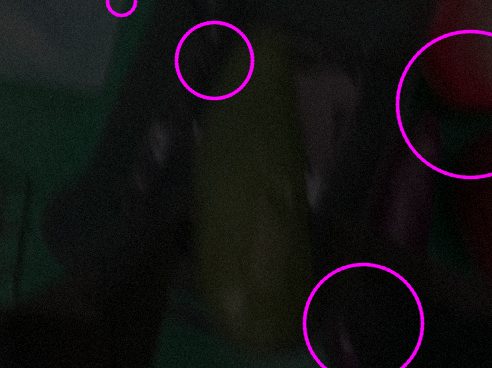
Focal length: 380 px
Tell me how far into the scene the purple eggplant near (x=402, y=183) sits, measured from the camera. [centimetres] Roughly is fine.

about 21 centimetres

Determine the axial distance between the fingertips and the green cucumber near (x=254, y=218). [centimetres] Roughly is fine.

about 3 centimetres

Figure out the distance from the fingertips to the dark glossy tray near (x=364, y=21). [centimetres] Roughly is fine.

about 17 centimetres

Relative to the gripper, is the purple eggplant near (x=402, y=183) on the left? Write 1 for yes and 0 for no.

0

